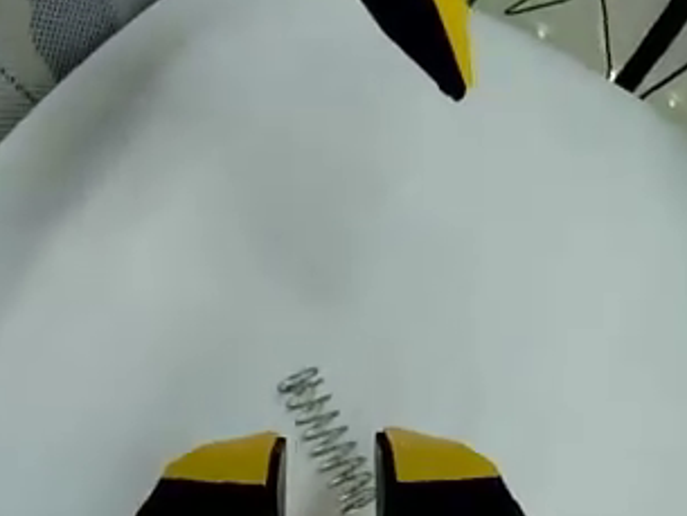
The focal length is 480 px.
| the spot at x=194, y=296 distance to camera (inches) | 7 |
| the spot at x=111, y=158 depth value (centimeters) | 19 |
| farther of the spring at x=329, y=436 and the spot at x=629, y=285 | spot at x=629, y=285 |
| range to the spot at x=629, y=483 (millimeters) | 173 |
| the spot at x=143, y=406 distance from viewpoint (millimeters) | 146 |
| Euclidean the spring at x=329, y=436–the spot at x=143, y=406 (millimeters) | 65 |
